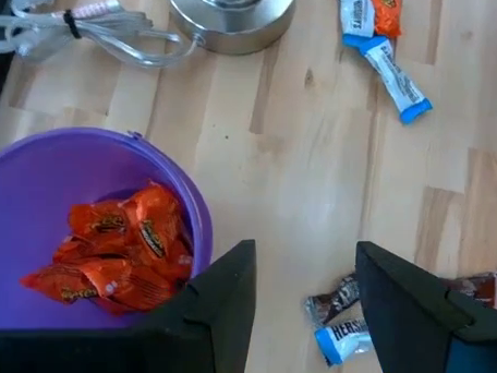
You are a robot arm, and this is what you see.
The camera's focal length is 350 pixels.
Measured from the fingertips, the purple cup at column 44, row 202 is twenty-three centimetres away.
